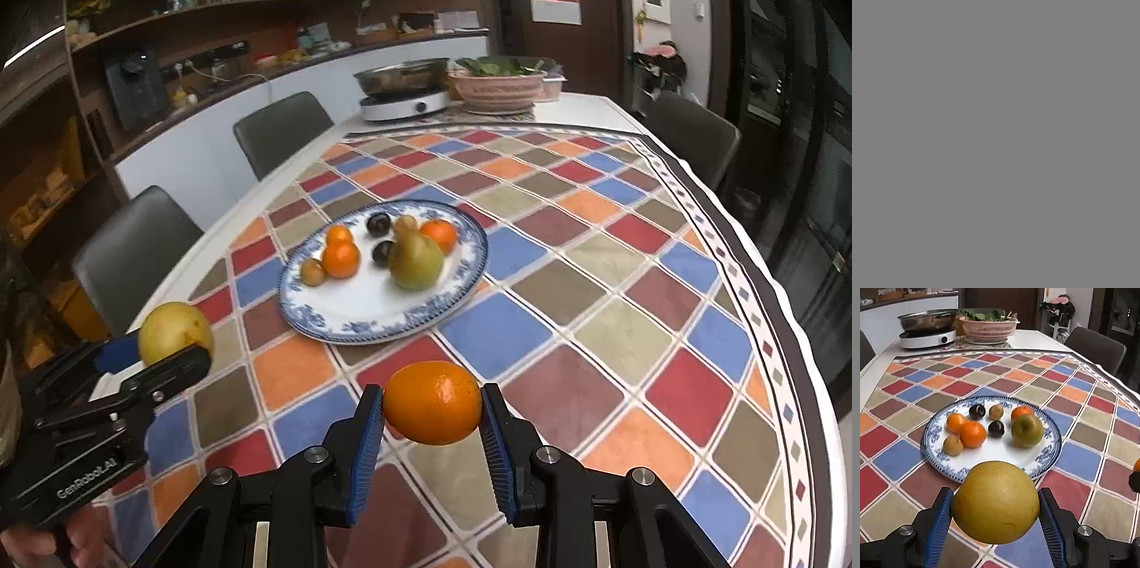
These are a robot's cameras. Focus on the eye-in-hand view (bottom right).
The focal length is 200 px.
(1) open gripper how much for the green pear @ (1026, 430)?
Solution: 4.9 cm
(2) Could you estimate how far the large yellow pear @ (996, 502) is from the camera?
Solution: 9.2 cm
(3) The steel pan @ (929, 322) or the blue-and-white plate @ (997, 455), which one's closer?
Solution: the blue-and-white plate
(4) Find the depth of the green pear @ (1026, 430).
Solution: 28.6 cm
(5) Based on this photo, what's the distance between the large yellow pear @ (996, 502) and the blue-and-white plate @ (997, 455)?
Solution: 20.6 cm
